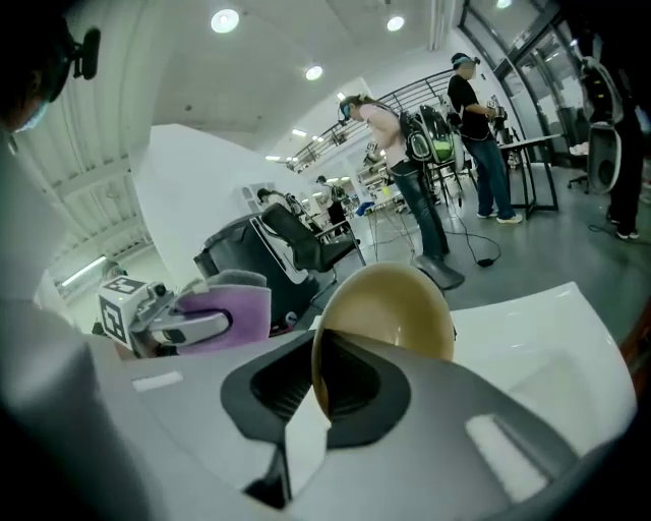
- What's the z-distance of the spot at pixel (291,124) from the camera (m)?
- The spot at pixel (291,124) sits about 5.06 m away.
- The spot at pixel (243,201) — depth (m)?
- 2.55 m from the camera.
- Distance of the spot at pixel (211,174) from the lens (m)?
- Roughly 2.22 m.
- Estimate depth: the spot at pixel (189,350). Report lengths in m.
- It's roughly 0.13 m from the lens.
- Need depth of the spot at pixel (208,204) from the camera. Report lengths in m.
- The camera is 2.10 m from the spot at pixel (208,204).
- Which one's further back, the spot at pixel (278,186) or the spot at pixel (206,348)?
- Farther: the spot at pixel (278,186)
